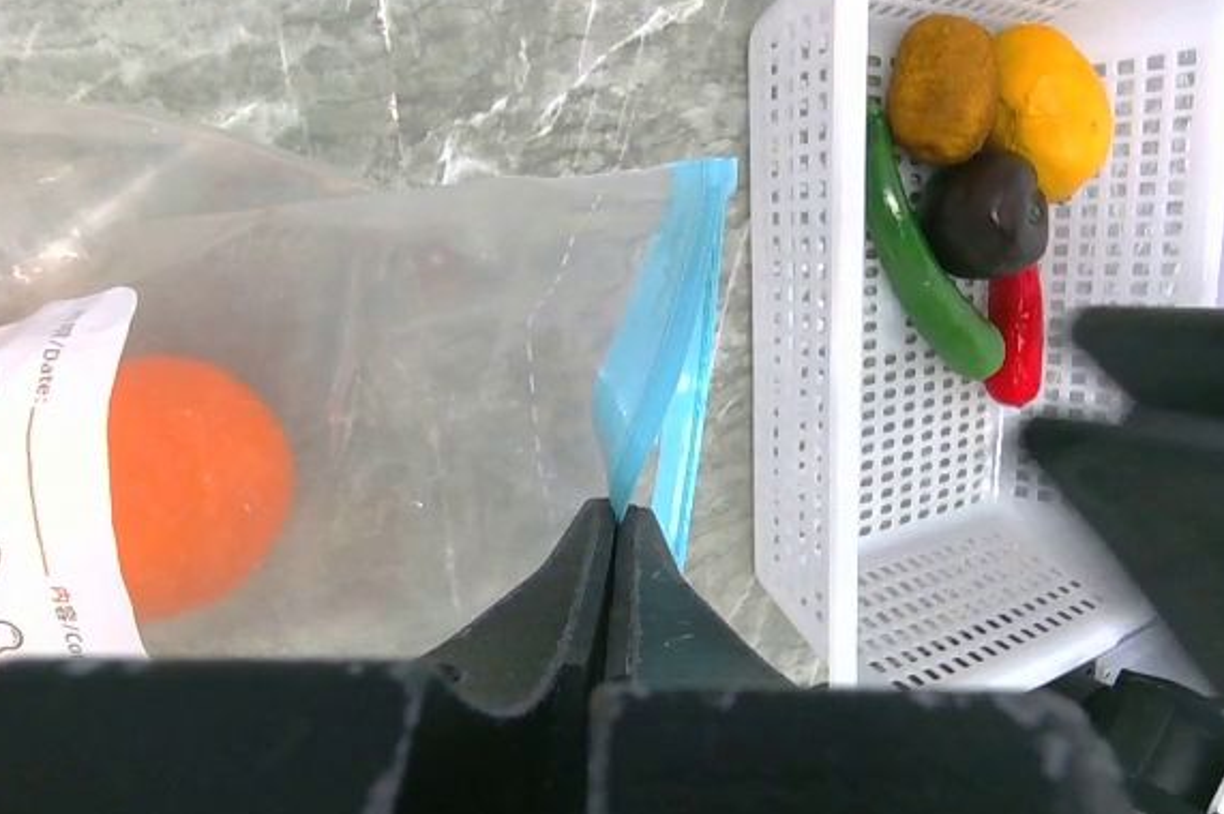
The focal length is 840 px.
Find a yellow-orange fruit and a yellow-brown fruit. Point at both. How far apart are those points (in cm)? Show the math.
Yellow-orange fruit: at (1049, 110), depth ≈ 40.7 cm
Yellow-brown fruit: at (944, 86), depth ≈ 38.6 cm
Difference across the image ≈ 5.9 cm
Depth difference = 40.7 − 38.6 = 2.1 cm
Distance = √(difference across the image² + depth difference²) = √(5.9² + 2.1²) = 6.3 cm
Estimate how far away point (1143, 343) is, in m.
0.227
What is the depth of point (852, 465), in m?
0.317
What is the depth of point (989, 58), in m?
0.395
